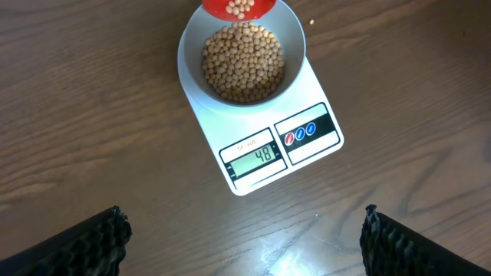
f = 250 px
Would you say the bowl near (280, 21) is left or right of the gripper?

right

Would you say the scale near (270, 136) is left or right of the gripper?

right

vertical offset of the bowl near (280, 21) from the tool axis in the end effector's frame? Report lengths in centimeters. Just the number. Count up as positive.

6.7

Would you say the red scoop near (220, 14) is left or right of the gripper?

left

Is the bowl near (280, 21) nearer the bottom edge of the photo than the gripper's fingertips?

no

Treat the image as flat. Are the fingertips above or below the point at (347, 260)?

above

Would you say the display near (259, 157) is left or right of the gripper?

right

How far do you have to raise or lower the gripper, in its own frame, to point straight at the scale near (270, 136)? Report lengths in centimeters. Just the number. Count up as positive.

-5.8

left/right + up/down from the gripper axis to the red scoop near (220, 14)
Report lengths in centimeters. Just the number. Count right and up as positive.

(-2.3, 7.4)

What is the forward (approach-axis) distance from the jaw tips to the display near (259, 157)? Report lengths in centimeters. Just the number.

18.8

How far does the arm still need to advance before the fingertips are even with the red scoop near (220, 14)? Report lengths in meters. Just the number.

0.171

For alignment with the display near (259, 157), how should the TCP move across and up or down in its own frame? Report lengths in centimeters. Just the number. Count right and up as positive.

(1.5, -8.1)

